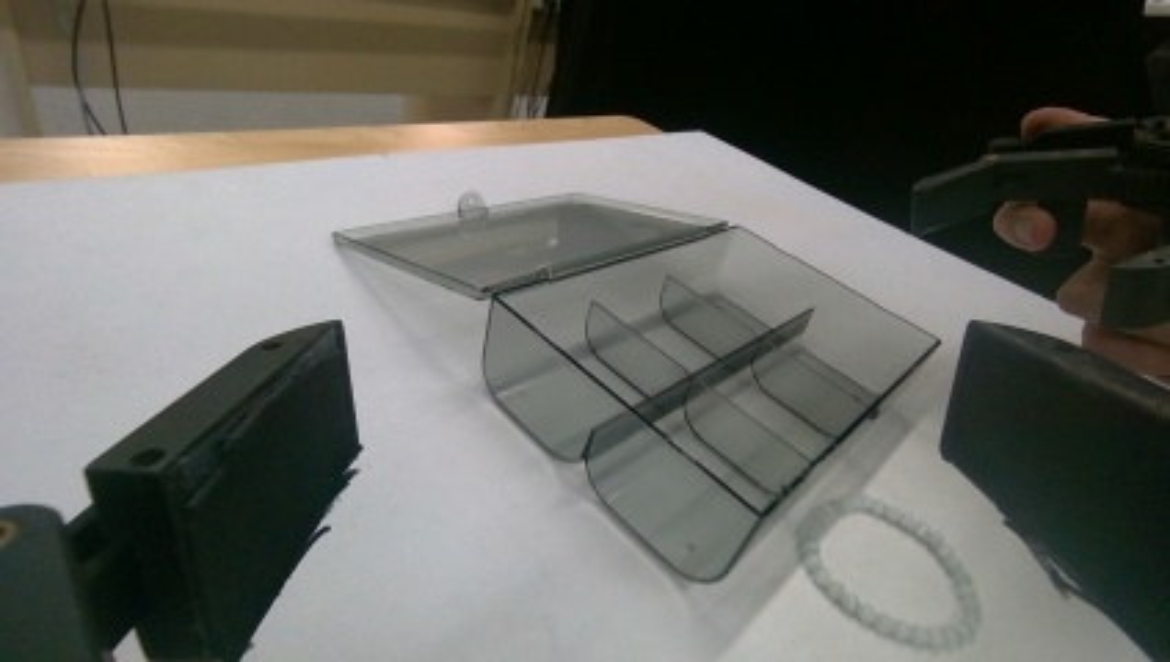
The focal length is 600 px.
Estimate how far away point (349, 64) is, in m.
1.497
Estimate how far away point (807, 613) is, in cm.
19.6
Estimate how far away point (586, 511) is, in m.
0.208
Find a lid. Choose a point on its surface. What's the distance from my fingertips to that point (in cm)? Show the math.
Where the fingertips would meet: at (639, 365), depth: about 11.2 cm
Lid: at (484, 249), depth: about 32.5 cm
Ahead = object depth - fingertip depth = 32.5 - 11.2 = 21.3 cm
Right of the fingertips: about -6.4 cm
Down from the fingertips: about -5.0 cm
Distance = sqrt(ahead^2 + right^2 + down^2) = sqrt(21.3^2 + (-6.4)^2 + (-5.0)^2) = 22.8 cm
